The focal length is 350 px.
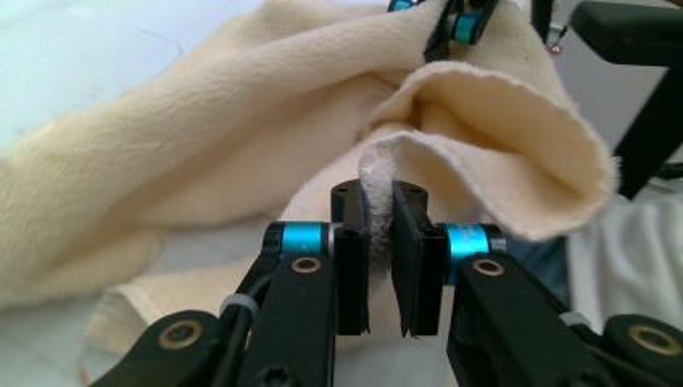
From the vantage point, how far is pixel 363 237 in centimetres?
7.8

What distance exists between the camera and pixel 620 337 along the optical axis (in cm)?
5.5

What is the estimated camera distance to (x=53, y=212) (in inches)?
5.79

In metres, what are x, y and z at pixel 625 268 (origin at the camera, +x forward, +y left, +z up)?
(0.245, -0.201, -0.053)

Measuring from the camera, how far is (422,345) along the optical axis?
168mm

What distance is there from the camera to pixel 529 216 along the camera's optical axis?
0.112 m

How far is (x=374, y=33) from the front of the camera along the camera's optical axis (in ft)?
0.590

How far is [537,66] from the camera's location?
194 millimetres

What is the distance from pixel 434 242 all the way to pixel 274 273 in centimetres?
3.5

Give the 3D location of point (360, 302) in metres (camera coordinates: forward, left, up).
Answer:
(0.081, -0.004, -0.025)

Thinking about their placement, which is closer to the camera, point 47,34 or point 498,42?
point 498,42

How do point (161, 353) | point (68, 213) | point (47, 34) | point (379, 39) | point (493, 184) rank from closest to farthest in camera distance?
point (161, 353), point (493, 184), point (68, 213), point (379, 39), point (47, 34)

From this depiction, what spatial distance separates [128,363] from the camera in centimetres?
5.1

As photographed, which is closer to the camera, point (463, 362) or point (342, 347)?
point (463, 362)

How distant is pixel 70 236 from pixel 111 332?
47 mm

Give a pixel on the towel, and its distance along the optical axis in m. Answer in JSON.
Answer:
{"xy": [379, 171], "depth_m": 0.123}

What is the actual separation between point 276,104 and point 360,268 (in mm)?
121

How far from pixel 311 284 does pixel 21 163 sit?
134mm
